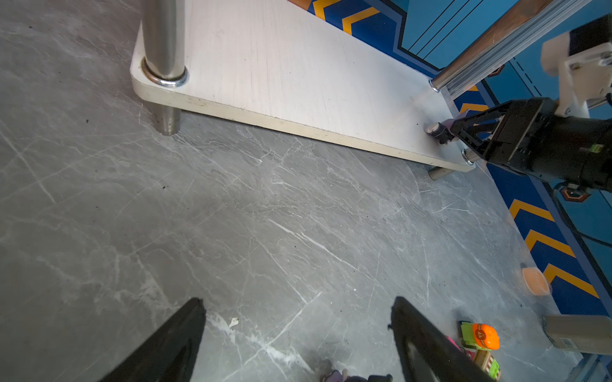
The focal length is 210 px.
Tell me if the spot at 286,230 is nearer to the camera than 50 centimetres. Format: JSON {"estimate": true}
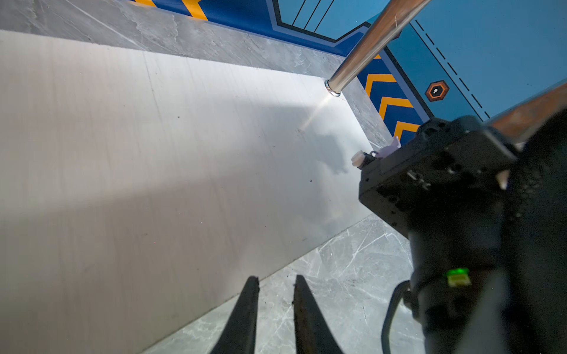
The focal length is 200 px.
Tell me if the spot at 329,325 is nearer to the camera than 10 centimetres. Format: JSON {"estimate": true}
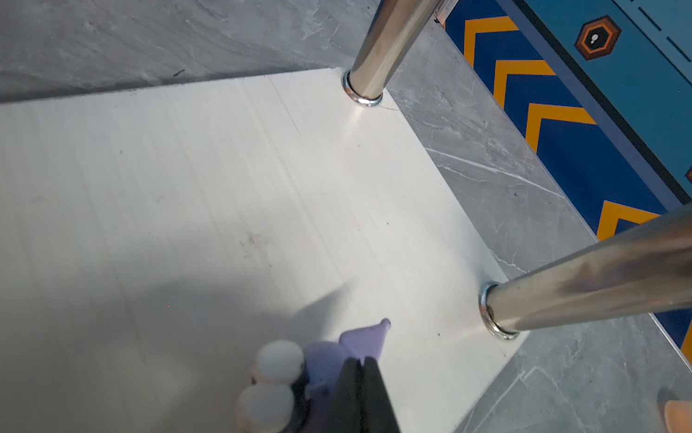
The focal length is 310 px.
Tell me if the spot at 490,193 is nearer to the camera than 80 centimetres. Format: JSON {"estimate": true}
